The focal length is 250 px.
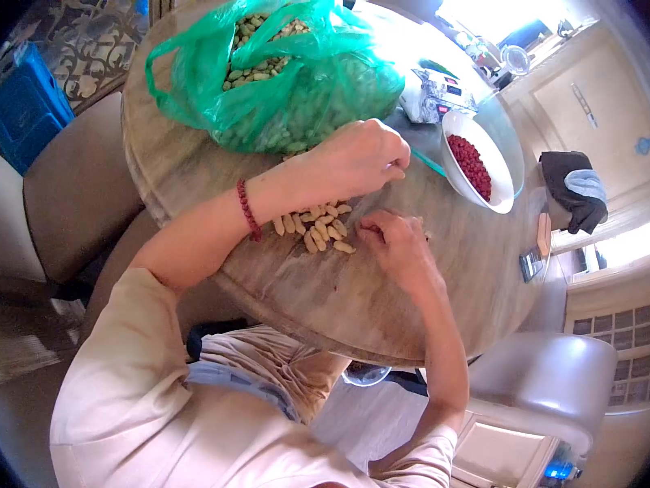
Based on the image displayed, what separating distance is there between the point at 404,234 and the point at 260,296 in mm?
178

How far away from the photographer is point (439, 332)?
0.875ft

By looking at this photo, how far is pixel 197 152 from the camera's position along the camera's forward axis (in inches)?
11.14

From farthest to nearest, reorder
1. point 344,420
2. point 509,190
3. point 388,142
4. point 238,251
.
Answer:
point 344,420 > point 509,190 > point 238,251 > point 388,142

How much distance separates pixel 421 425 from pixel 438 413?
3.2 cm

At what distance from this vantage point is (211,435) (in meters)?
0.12

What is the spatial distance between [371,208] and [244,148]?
19.1cm

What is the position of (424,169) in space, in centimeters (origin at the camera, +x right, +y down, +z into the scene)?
(18.4, -13.8, 42.2)

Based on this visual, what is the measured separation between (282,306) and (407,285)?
0.15 meters

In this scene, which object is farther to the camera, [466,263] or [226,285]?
[466,263]

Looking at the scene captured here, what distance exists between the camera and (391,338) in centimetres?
32.0

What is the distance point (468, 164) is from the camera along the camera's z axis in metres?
0.39

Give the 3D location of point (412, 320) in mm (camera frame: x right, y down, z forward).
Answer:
(126, 110, 332)

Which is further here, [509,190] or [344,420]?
[344,420]

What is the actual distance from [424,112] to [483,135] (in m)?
0.14

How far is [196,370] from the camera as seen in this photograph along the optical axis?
1.052ft

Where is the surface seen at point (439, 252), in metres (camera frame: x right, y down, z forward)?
(0.190, 0.013, 0.385)

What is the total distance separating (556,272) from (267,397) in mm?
3028

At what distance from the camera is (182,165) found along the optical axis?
27.0 centimetres

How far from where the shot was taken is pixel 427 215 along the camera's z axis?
1.302ft

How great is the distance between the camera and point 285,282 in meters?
0.29

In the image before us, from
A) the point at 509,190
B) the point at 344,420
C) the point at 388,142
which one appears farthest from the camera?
the point at 344,420

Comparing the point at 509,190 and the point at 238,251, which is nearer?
the point at 238,251
